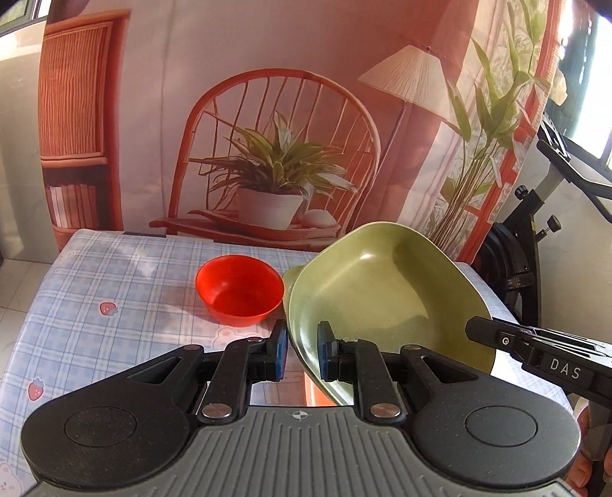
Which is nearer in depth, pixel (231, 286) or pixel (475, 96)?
pixel (231, 286)
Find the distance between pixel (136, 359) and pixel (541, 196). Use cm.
109.6
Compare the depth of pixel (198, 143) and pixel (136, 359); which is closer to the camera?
pixel (136, 359)
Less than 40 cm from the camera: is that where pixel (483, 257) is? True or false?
false
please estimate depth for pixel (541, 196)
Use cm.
66.6
